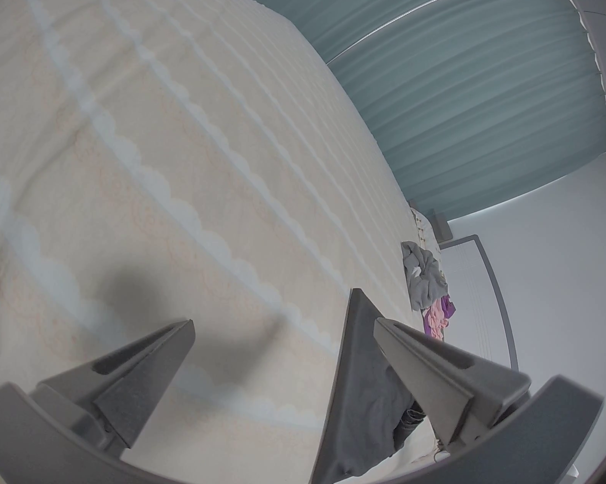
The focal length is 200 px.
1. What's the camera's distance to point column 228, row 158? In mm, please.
155 millimeters.
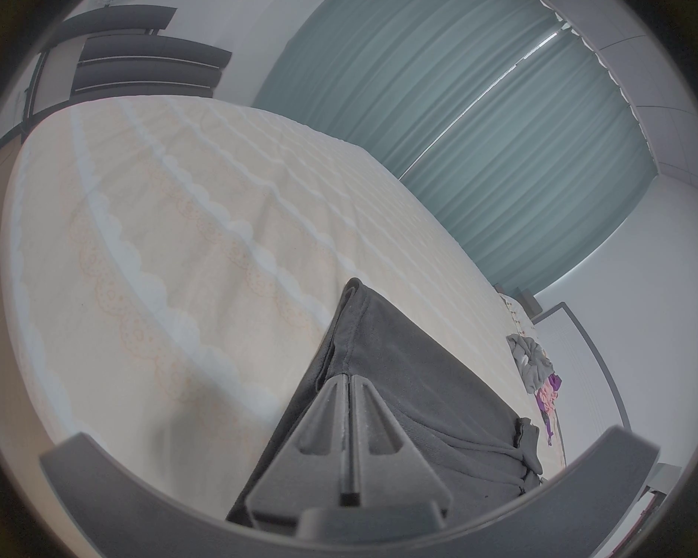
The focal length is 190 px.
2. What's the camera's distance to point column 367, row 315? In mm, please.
154 millimeters.
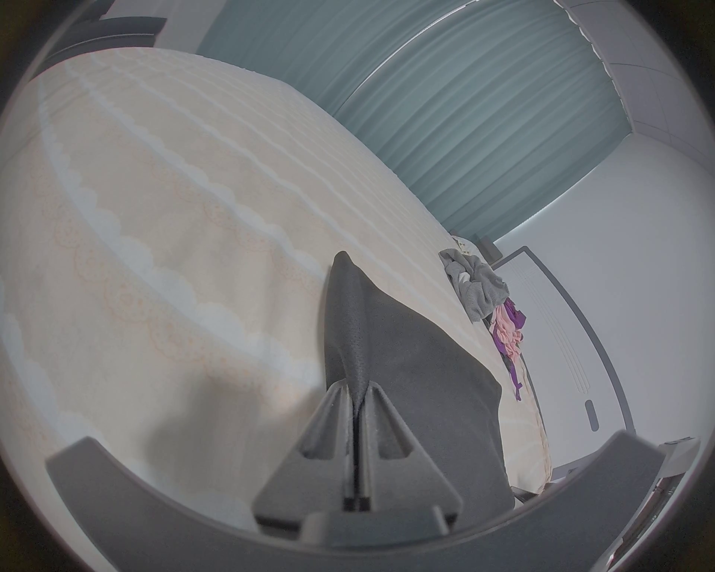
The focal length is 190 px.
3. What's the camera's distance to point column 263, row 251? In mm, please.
123 millimeters.
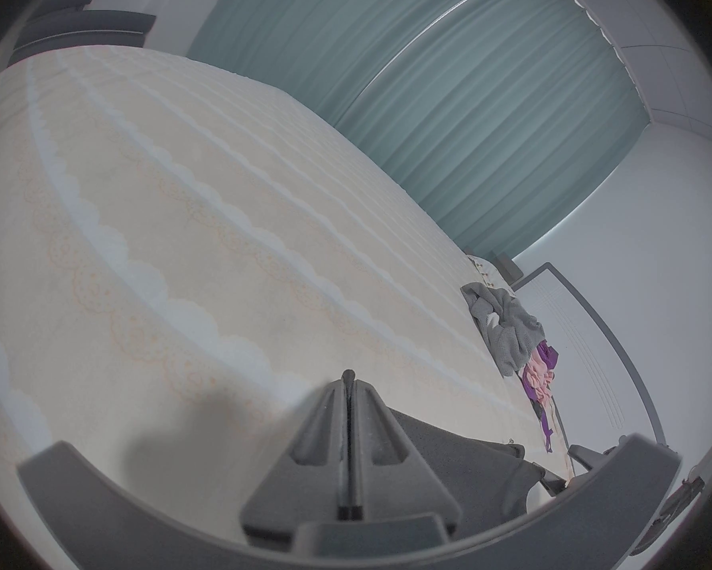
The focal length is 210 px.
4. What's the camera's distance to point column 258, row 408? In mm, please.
74 millimeters.
